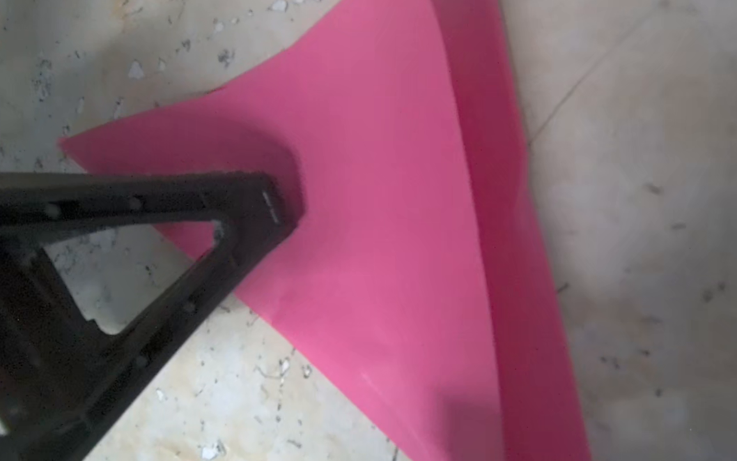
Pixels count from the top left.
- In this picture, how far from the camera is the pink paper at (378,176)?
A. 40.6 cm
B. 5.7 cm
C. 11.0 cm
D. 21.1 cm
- C
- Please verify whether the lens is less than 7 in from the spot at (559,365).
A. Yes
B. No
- A
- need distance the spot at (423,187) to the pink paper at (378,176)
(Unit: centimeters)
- 1.2 cm
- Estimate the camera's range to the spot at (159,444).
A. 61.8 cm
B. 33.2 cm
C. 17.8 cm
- C
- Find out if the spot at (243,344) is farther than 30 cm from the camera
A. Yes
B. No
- B
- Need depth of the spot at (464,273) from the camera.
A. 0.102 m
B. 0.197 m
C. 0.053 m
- A
